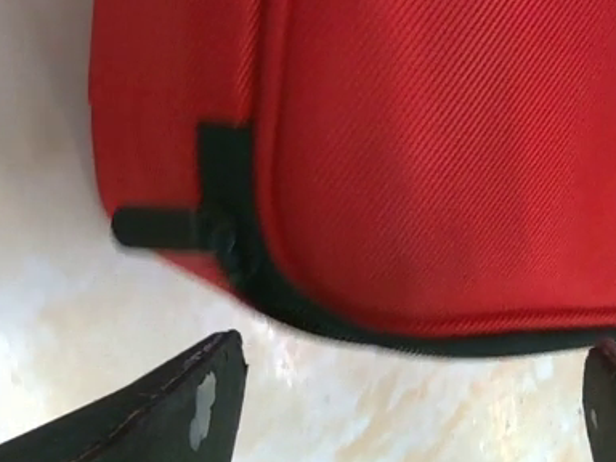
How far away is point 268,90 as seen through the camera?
0.137m

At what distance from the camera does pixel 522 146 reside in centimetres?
16.3

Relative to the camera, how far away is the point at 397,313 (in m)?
0.161

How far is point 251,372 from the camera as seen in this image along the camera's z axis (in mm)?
255

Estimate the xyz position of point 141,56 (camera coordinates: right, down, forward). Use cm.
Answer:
(-3.6, -3.8, 16.0)

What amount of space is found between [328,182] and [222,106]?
26 millimetres

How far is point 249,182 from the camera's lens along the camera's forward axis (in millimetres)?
139

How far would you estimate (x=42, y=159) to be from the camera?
0.682ft

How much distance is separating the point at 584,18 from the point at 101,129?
0.126m

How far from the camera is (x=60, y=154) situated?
210 mm

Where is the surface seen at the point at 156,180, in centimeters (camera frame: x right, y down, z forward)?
(-3.2, -1.1, 15.7)

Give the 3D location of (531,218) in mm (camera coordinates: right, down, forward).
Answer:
(57, -3, 170)

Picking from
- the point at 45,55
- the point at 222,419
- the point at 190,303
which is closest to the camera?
the point at 222,419

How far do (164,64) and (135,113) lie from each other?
0.057ft

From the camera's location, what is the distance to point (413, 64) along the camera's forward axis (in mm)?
148

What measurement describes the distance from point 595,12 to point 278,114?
0.288 ft

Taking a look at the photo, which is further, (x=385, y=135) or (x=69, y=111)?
(x=69, y=111)

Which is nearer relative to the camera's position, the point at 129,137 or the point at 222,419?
the point at 222,419

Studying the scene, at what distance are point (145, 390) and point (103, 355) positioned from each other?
119 mm

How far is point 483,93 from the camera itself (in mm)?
156

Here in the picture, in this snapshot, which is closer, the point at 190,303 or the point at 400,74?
the point at 400,74

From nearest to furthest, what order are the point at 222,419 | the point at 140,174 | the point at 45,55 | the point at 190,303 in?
the point at 222,419, the point at 140,174, the point at 45,55, the point at 190,303

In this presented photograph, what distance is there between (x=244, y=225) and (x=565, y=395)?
28.2 centimetres
